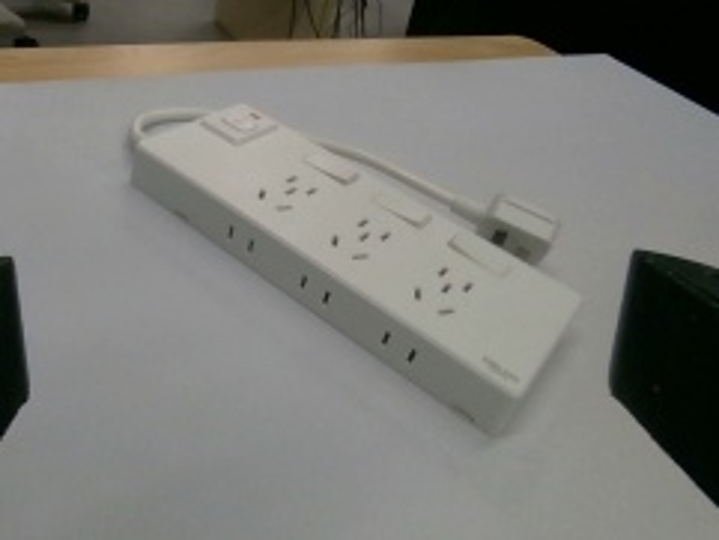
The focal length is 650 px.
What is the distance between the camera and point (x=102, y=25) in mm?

1907 mm

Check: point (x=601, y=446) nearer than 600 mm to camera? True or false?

true

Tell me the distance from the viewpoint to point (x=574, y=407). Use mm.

294 mm

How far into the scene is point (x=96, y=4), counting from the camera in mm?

2028 mm

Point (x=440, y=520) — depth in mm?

232 mm

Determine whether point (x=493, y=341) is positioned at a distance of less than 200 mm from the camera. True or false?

false

